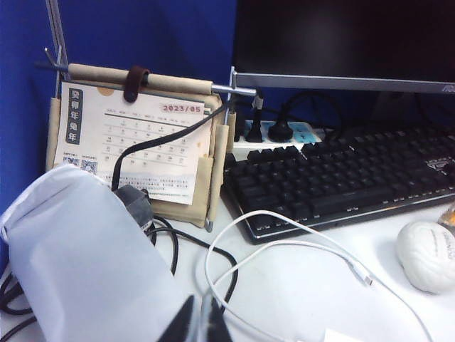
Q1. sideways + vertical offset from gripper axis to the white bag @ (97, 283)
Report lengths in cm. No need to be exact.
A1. In the gripper's own frame, pointing the fingers straight at the white bag @ (97, 283) calls for a shift of 9cm to the left and 11cm down.

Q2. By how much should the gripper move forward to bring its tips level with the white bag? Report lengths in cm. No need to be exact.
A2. Depth-wise, along the approach, the white bag lies in front of the fingers by 11cm.

